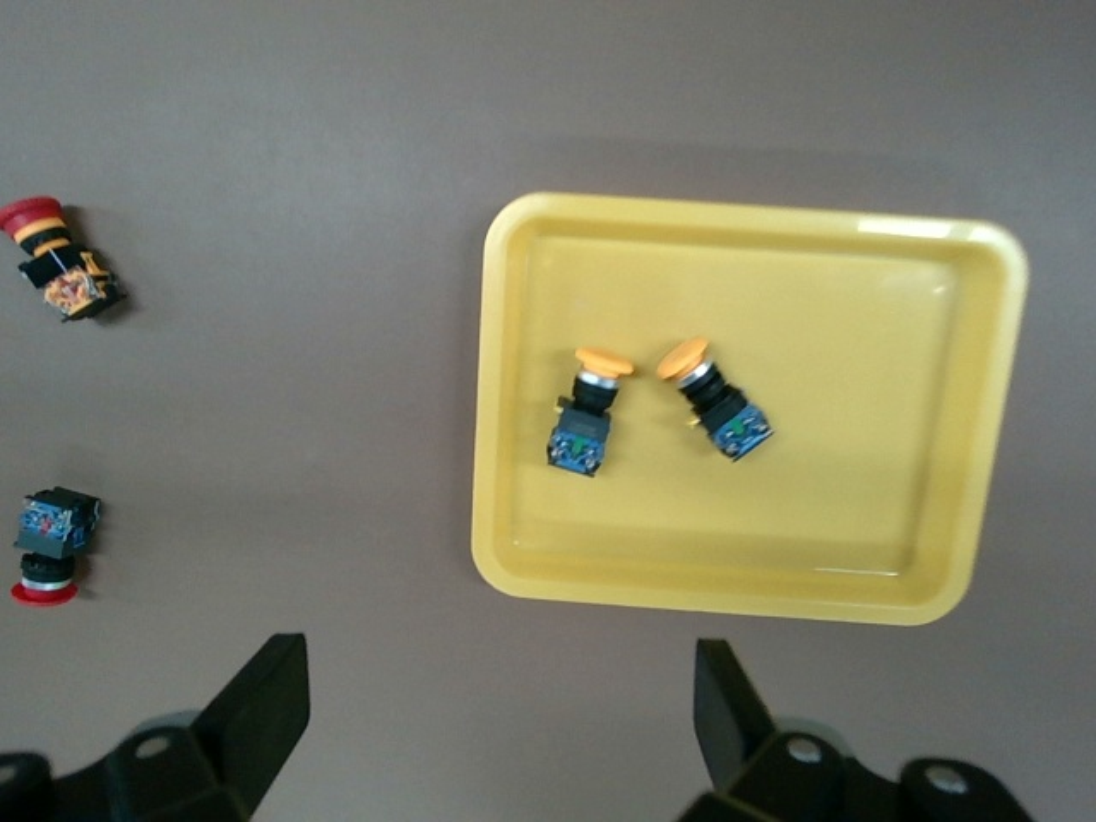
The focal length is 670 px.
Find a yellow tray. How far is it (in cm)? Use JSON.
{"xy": [865, 326], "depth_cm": 43.3}
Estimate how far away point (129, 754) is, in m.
0.103
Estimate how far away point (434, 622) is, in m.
0.485
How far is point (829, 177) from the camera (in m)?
0.417
